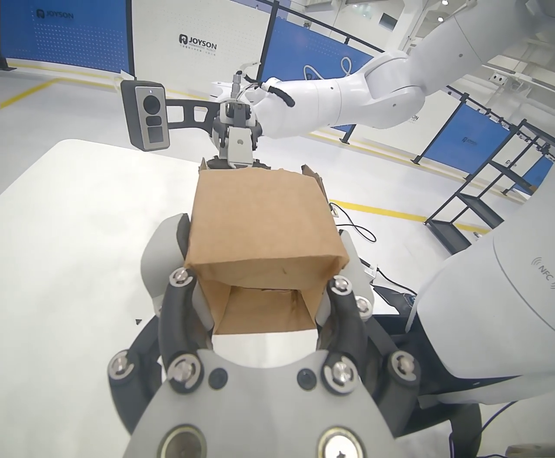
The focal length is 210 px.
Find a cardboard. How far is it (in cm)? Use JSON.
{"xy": [266, 248], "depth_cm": 9.4}
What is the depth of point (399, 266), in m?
1.47
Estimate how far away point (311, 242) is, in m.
0.10
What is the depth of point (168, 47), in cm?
212.4
